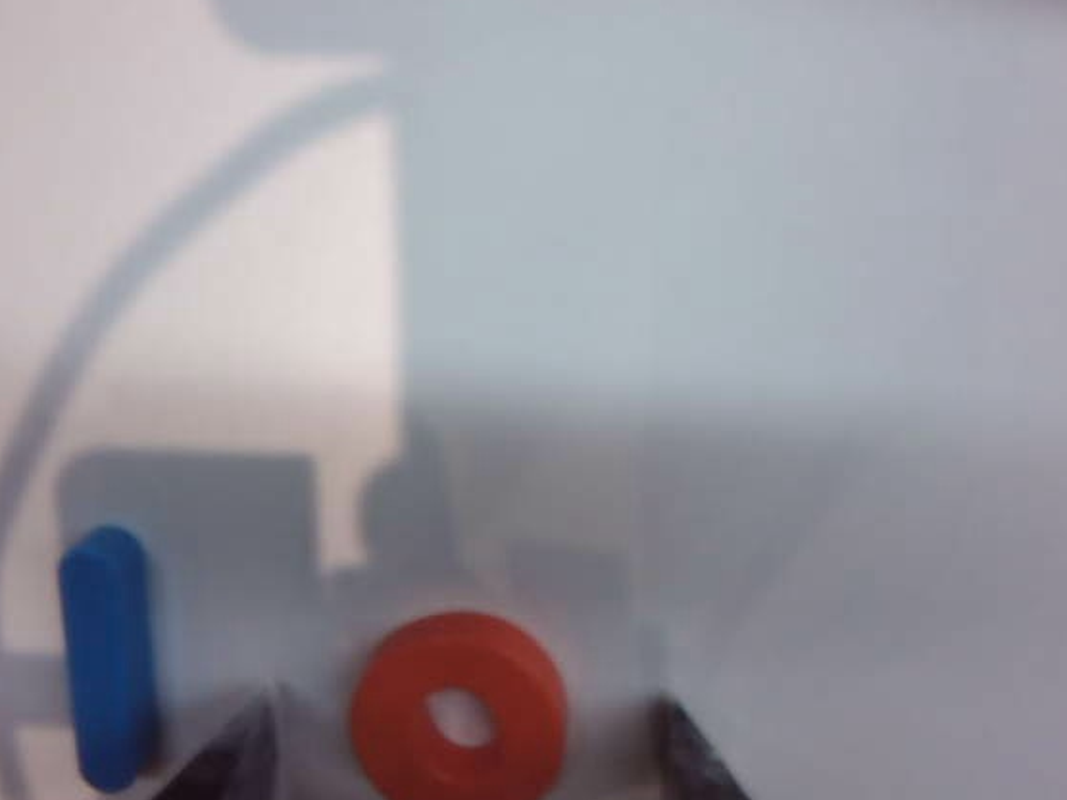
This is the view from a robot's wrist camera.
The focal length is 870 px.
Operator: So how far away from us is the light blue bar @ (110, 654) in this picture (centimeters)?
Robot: I'd say 9.9cm.
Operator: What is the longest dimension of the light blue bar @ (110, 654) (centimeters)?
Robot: Looks like 3.2cm.
